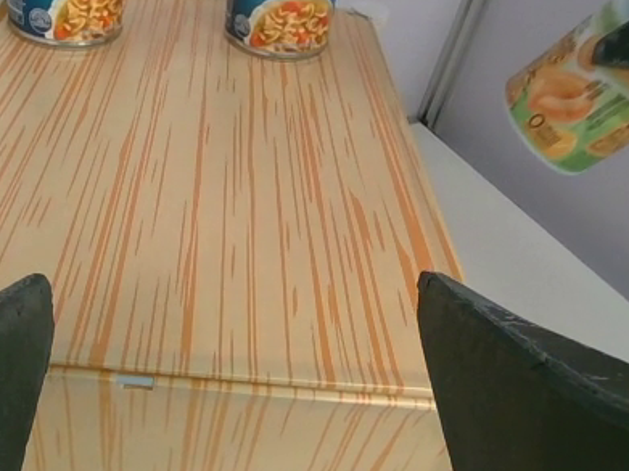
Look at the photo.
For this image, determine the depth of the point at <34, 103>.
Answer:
The photo places the point at <34, 103> at a depth of 37 cm.
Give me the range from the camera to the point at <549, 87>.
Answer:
Relative to the camera, the point at <549, 87> sits at a depth of 37 cm.
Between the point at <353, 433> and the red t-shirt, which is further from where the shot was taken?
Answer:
I can't tell, because I don't see any red t-shirt.
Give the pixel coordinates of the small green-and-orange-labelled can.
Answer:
<576, 98>
